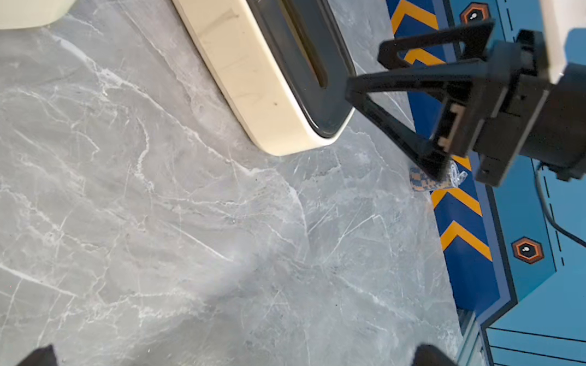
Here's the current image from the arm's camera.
Input: Could you estimate how far point (475,199) is from the camera? (in mm)
Output: roughly 756 millimeters
Input: For this image, determine the depth of point (169,19). (in mm)
Output: roughly 286 millimeters
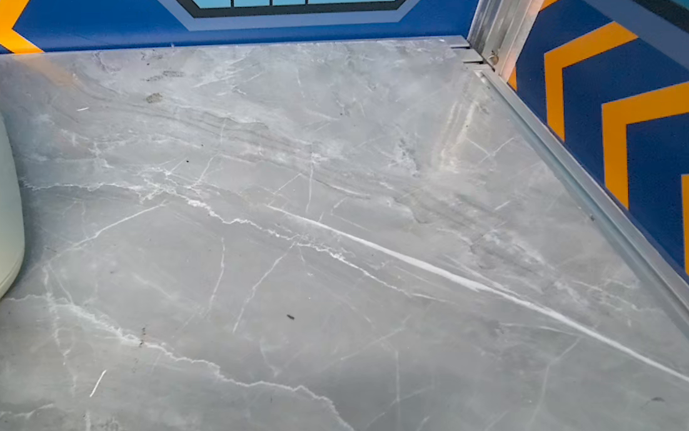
Input: Could you estimate how far point (207,426) is from the camera? (in mm)
Output: roughly 162 millimeters
Input: For this image, determine the depth of point (142,234). (in mm)
Output: roughly 222 millimeters
